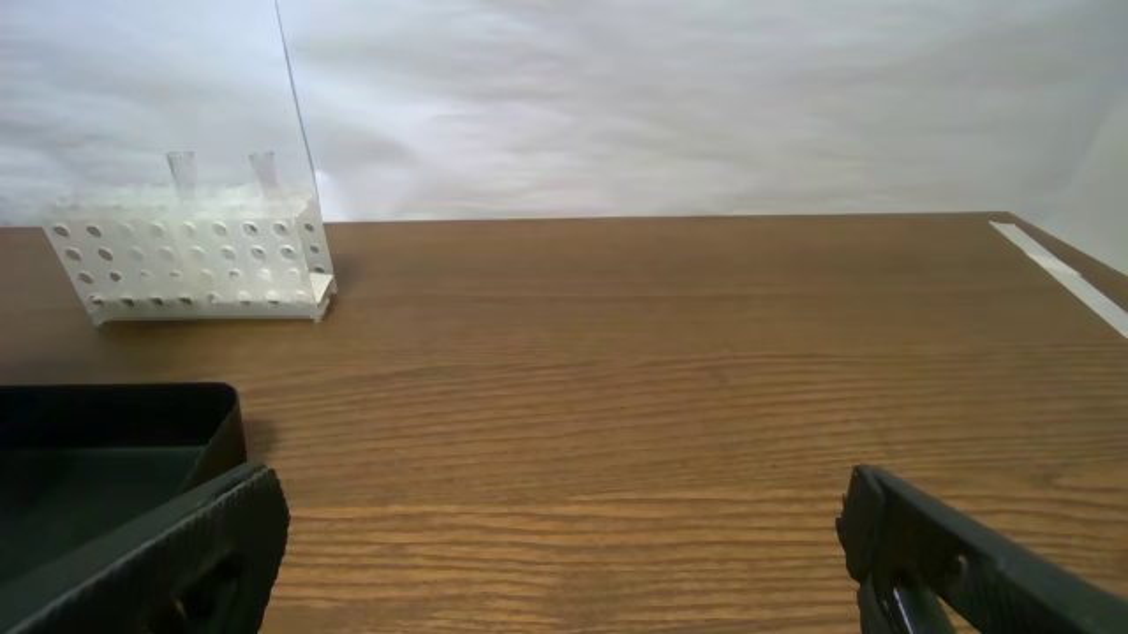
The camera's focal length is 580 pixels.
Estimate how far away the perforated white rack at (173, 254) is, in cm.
41.5
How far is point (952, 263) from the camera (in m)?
0.56
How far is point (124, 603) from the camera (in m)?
0.07
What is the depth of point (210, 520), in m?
0.08
